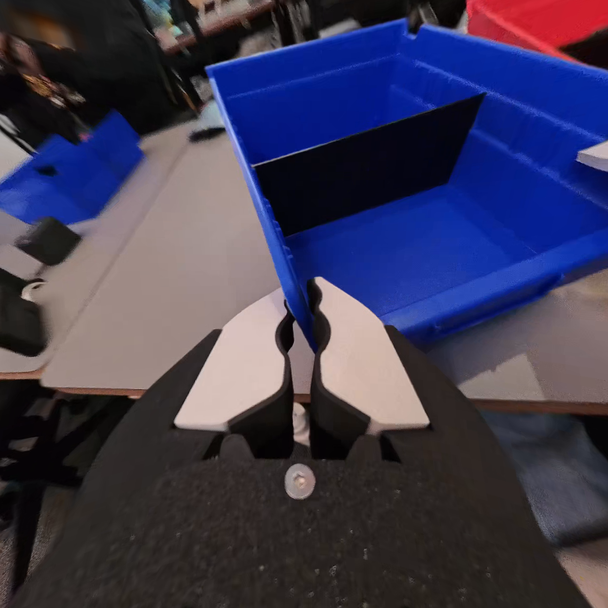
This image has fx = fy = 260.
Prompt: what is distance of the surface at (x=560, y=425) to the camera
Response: 20.8 cm

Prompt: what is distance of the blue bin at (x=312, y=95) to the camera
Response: 27.5 cm

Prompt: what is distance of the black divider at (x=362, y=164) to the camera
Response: 21.3 cm

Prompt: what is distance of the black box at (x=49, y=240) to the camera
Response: 47.3 cm

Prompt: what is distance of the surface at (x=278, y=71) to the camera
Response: 25.2 cm

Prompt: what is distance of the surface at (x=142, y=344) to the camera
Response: 29.9 cm

